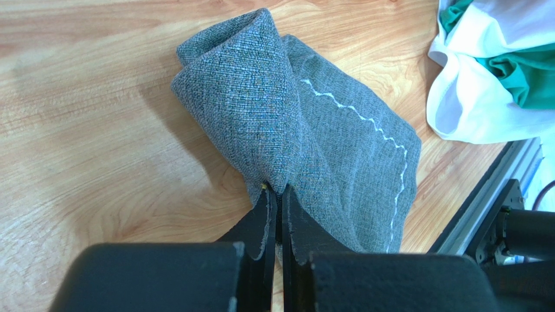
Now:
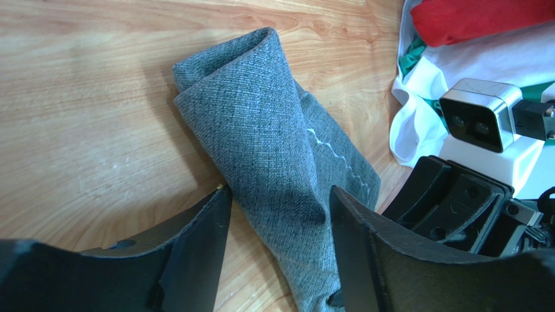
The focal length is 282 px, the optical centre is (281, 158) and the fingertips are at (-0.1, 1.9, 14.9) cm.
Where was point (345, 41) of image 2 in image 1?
[355, 6]
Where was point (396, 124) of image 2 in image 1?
[435, 93]
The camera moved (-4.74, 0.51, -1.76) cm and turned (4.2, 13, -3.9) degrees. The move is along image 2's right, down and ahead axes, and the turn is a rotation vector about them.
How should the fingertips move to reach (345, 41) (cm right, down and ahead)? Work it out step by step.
Match in image 1: (355, 6)
Lens distortion: small
Without the rotation = (355, 6) rotated by (-4.2, -13, 3.9) degrees = (297, 39)
Shift in x = 297 - 345 = -48 px
Pixels from centre = 297 - 281 = 16 px
Depth = (focal length × move right - pixels from centre × move ahead) / shift = (282 × (-4.74) - 16 × (-1.76)) / (-48) = (-1336.68 - (-28.16)) / (-48) = -1308.52 / (-48) = 27.3 cm
Right of the camera = (x - centre x) × depth / focal length = (345 - 281) × 27.3 / 282 = 6.2 cm
Down from the camera = (y - centre y) × depth / focal length = (41 - 158) × 27.3 / 282 = -11.3 cm
From the fingertips = (right, down, depth) - fingertips = (6.2, -11.3, 27.3) - (-0.1, 1.9, 14.9) = (6.3, -13.2, 12.4) cm
Between the fingers? no
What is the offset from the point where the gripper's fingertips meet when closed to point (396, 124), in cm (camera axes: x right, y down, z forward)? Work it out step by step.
Match in image 1: (435, 93)
Lens distortion: small
Without the rotation = (435, 93) rotated by (-4.2, -13, 3.9) degrees = (362, 127)
Shift in x = 362 - 396 = -34 px
Pixels from centre = 362 - 281 = 81 px
Depth = (focal length × move right - pixels from centre × move ahead) / shift = (282 × (-4.74) - 81 × (-1.76)) / (-34) = (-1336.68 - (-142.56)) / (-34) = -1194.12 / (-34) = 35.1 cm
Right of the camera = (x - centre x) × depth / focal length = (396 - 281) × 35.1 / 282 = 14.3 cm
Down from the camera = (y - centre y) × depth / focal length = (124 - 158) × 35.1 / 282 = -4.2 cm
From the fingertips = (right, down, depth) - fingertips = (14.3, -4.2, 35.1) - (-0.1, 1.9, 14.9) = (14.4, -6.1, 20.2) cm
Between the fingers? no
